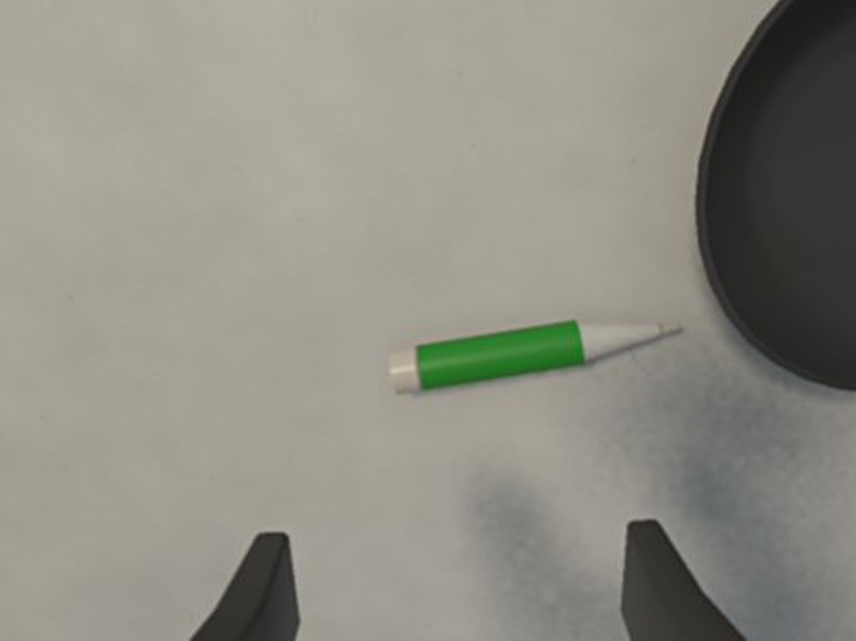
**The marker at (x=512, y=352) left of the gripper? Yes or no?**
no

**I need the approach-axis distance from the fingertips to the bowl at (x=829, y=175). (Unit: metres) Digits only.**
0.116

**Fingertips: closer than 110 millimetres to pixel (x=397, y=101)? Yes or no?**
no

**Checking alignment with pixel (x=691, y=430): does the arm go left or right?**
right

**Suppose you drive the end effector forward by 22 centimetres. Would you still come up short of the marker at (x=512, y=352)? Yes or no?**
no

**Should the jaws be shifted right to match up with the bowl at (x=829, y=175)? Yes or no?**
yes

